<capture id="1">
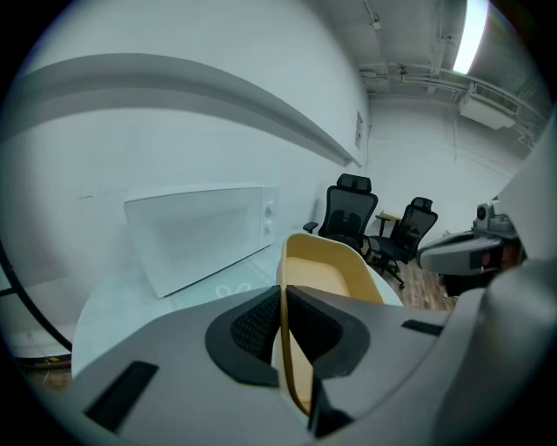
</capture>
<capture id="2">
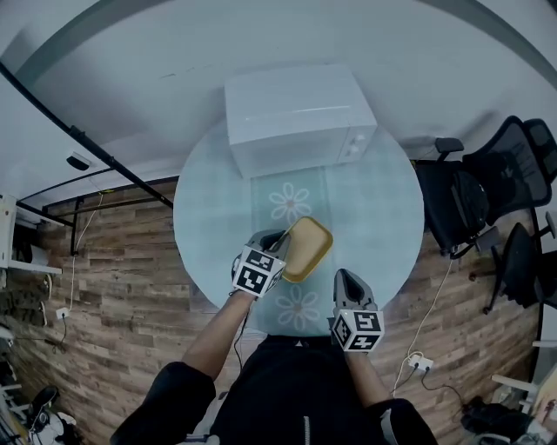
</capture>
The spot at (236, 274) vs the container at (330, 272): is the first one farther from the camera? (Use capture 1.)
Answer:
yes
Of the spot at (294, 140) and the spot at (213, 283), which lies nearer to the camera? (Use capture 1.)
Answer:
the spot at (213, 283)
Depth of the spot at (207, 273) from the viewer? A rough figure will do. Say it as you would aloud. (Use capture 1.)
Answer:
three hundred thirty-six millimetres
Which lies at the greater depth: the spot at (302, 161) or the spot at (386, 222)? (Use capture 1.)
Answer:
the spot at (386, 222)
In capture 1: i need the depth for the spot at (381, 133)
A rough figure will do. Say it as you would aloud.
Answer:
one thousand eight hundred ninety-seven millimetres
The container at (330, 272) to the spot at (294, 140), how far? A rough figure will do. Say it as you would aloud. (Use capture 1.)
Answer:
one thousand eighty-five millimetres
